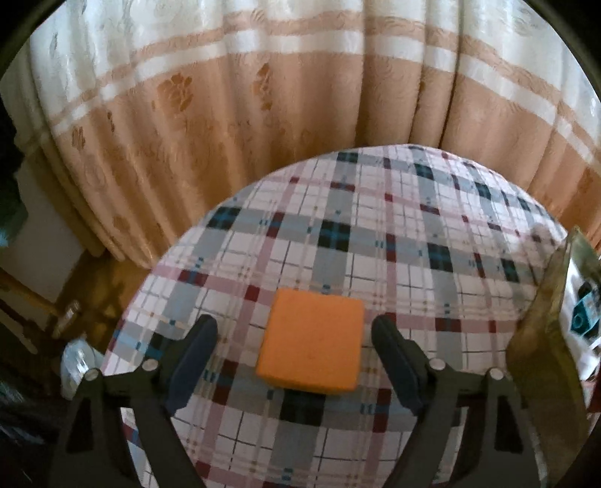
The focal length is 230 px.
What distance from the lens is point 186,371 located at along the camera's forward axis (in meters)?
0.07

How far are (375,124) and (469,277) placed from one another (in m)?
0.26

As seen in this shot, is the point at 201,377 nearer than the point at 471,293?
Yes

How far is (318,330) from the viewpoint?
3.42 inches

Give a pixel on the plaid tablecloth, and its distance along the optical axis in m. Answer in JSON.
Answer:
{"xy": [394, 240], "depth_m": 0.156}

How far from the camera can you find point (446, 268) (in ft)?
0.47

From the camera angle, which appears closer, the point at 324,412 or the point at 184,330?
the point at 324,412

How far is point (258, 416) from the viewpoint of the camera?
94 mm

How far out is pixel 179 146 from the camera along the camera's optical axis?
37.3cm

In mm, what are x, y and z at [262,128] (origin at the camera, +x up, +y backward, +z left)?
(189, -298, 46)

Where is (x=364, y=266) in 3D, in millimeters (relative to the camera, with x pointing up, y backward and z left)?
(-6, -144, -46)

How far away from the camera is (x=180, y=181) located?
42.7cm

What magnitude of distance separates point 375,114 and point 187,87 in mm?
330

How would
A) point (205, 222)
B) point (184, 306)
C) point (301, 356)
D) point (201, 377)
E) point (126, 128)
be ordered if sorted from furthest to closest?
point (126, 128)
point (205, 222)
point (184, 306)
point (201, 377)
point (301, 356)

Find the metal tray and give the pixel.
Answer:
(541, 338)

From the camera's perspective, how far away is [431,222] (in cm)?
16.8

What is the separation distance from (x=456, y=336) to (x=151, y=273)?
20.9 centimetres

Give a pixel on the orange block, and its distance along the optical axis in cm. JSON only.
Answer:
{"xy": [312, 340], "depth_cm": 8.5}

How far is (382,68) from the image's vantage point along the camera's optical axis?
0.21 m

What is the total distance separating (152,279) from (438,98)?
1.255 feet
